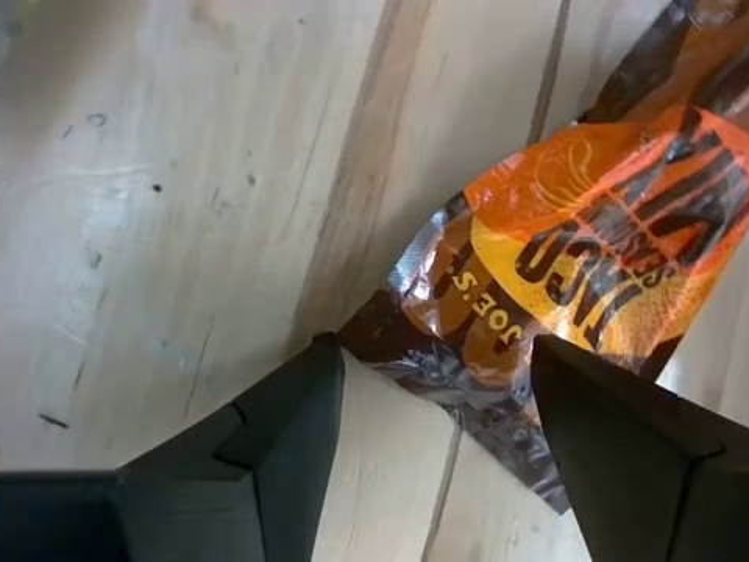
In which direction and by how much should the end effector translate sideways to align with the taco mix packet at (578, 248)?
Right 2.3cm
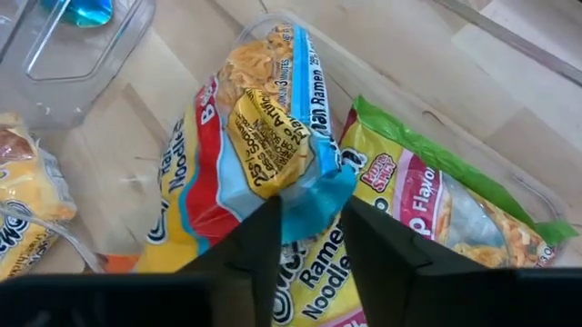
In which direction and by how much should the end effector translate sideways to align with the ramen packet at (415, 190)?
Right 4.5cm
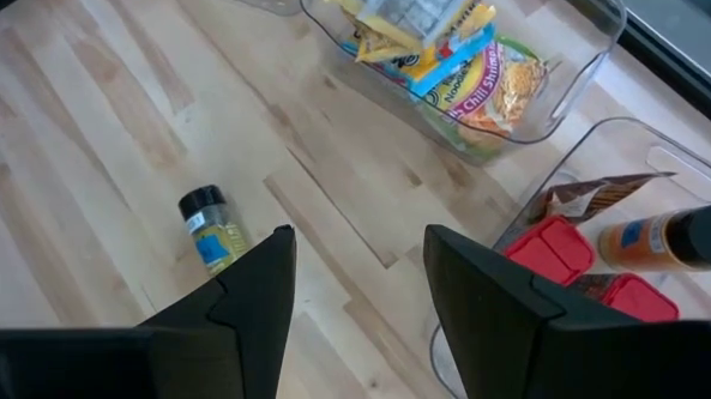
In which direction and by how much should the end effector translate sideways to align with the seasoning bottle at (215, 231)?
Left 12.0cm
